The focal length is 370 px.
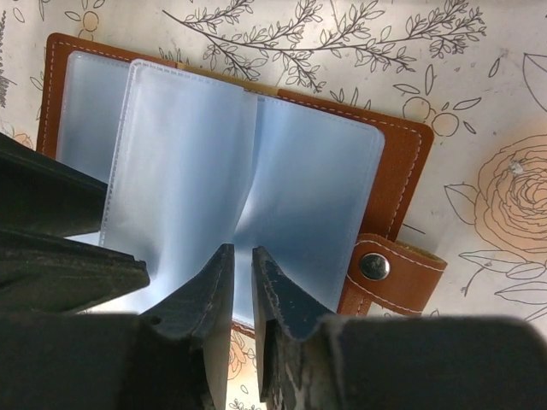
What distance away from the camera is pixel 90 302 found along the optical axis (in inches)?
4.59

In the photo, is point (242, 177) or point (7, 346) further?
point (242, 177)

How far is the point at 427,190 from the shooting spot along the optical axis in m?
0.14

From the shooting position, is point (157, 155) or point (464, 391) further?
point (157, 155)

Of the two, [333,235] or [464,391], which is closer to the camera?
[464,391]

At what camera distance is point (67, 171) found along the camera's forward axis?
0.12m

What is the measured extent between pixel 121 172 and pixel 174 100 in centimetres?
3.0

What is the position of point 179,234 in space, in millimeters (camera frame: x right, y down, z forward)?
(-33, 10, 127)

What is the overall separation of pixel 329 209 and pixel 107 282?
3.04 inches

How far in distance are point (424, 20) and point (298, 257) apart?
0.09 meters

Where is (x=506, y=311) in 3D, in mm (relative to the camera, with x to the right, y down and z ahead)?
(80, 37, 133)

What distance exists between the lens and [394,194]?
137mm

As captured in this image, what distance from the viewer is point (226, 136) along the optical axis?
0.12 meters

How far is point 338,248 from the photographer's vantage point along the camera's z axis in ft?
0.43

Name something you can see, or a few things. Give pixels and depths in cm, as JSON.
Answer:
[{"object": "card holder", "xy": [237, 171], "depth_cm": 13.5}]

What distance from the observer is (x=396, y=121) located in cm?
13.4

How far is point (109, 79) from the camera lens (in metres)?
0.15

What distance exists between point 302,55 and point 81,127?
0.329ft
